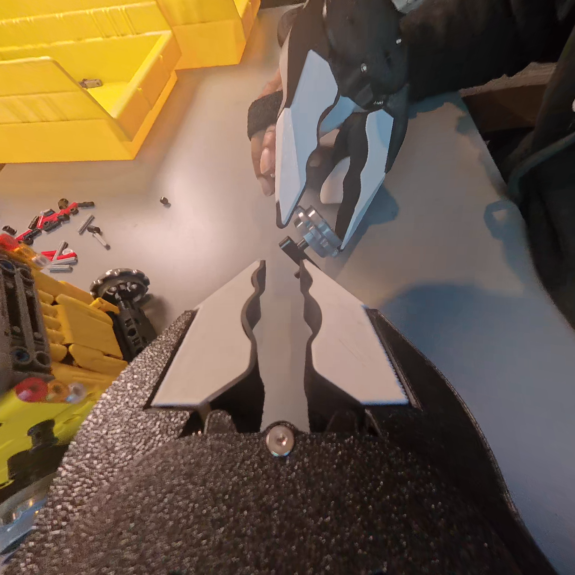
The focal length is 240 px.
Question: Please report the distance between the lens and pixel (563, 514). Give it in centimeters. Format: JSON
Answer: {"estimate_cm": 12.5}

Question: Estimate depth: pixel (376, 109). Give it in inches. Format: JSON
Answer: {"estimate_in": 6.8}

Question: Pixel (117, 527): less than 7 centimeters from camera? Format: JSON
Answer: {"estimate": true}

